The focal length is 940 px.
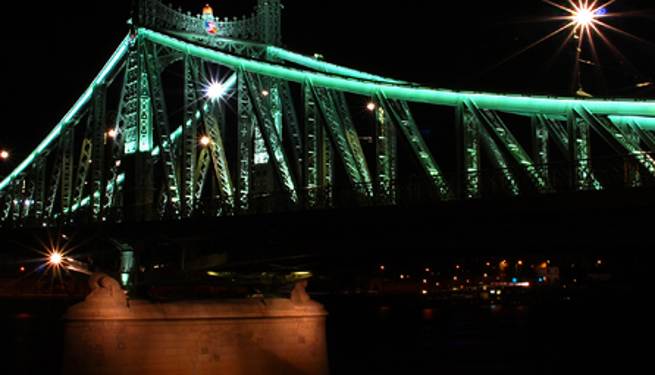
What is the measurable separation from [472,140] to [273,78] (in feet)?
72.6

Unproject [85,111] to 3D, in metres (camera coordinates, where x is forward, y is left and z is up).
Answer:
(77.64, 19.99, 6.32)

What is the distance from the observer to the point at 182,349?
2563cm

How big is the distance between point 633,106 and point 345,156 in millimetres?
14264

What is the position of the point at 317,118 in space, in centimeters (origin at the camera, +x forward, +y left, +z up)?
(4464, 45, 328)

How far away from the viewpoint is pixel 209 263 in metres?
40.6

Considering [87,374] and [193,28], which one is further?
[193,28]

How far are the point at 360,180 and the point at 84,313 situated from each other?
64.1ft

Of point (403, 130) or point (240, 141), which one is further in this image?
point (240, 141)

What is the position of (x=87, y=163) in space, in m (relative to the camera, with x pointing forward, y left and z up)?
(68.54, 17.52, 1.72)

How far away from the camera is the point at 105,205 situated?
2352 inches

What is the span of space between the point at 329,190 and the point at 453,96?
5.93 m

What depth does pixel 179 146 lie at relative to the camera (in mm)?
74503

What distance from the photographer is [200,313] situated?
995 inches

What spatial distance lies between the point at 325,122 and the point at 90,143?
28249 millimetres

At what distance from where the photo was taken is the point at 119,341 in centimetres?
2495

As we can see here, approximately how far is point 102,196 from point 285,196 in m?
22.7

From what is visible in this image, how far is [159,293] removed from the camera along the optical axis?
60782mm

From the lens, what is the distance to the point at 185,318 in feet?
82.4

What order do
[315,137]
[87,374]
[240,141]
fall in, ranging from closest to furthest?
[87,374] → [315,137] → [240,141]

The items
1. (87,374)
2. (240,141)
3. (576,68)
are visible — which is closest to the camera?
(87,374)

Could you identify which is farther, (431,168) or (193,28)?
(193,28)

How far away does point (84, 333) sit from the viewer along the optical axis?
2495cm
